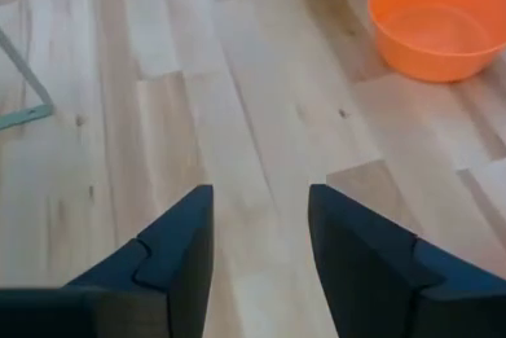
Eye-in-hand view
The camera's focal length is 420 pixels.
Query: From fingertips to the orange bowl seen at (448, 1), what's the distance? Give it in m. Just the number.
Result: 0.360
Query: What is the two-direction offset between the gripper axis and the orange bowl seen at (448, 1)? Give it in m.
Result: right: 0.192; up: 0.039
